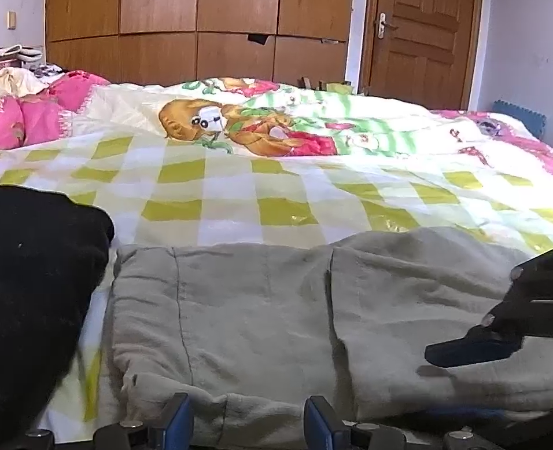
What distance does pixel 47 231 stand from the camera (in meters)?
0.275

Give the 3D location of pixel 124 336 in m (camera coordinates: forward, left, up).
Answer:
(0.206, 0.078, -0.055)

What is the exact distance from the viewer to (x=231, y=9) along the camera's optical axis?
2131mm

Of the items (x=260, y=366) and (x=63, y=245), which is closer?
(x=260, y=366)

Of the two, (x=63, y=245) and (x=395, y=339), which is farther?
(x=63, y=245)

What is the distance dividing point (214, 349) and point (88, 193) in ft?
0.913

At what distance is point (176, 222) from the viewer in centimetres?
38.2

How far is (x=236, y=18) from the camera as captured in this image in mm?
2154

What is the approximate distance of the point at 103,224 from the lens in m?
0.326

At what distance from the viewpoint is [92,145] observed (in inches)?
23.69

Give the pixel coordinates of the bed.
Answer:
[303, 180]

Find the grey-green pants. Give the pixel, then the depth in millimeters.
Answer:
(257, 319), 247 millimeters

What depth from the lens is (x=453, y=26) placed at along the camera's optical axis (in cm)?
284.1

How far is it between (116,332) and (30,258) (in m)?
0.089

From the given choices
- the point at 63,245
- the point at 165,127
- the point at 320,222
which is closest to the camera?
the point at 63,245

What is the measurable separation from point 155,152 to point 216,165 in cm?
10.7

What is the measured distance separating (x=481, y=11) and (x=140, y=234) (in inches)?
135.69

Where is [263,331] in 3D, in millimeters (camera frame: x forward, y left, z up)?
(238, 7, -60)

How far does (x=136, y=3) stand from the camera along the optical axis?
2.032m
